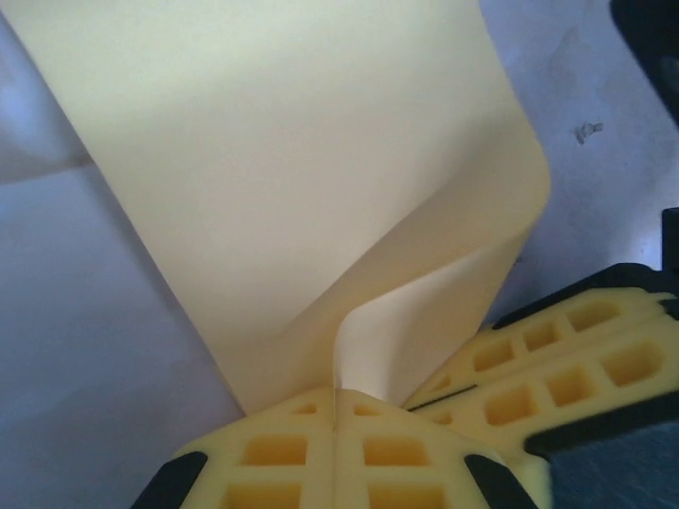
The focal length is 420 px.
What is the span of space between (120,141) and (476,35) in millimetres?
88

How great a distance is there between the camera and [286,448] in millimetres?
72

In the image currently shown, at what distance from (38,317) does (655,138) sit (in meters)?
0.196

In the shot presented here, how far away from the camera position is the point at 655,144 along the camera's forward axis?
0.504 feet

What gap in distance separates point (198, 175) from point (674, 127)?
18.0 cm

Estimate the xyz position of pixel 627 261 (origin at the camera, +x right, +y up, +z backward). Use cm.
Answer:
(11.0, -0.1, -15.4)

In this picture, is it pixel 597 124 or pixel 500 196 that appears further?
pixel 597 124

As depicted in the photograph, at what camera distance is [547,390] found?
0.266 ft

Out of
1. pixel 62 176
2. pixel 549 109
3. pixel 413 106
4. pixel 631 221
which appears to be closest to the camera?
pixel 62 176

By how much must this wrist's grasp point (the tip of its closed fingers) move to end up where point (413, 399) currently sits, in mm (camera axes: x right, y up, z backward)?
(19, 0, -9)

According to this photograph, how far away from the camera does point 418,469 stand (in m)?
0.060

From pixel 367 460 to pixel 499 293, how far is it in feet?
0.225

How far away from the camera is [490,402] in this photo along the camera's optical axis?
86mm

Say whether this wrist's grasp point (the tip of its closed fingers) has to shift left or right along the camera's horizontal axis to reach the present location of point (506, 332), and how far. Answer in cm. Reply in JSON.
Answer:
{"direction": "right", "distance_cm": 4.3}

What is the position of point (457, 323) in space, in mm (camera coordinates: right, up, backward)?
(32, -17, -107)

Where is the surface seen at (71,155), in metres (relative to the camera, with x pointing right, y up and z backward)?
(-0.041, 0.016, -0.065)

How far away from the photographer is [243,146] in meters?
0.078

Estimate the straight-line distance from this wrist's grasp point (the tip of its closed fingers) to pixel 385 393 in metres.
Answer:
0.013

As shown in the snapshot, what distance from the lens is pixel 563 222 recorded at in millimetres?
131

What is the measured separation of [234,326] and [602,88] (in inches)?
5.35

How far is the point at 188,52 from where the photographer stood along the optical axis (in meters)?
0.072

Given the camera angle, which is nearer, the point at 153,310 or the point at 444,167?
the point at 153,310

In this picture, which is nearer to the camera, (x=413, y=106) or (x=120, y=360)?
(x=120, y=360)

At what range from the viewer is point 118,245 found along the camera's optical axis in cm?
7.0

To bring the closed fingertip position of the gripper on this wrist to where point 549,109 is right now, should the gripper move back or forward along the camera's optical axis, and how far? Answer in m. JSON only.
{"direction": "forward", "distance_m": 0.027}

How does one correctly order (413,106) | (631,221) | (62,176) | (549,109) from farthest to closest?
(631,221)
(549,109)
(413,106)
(62,176)
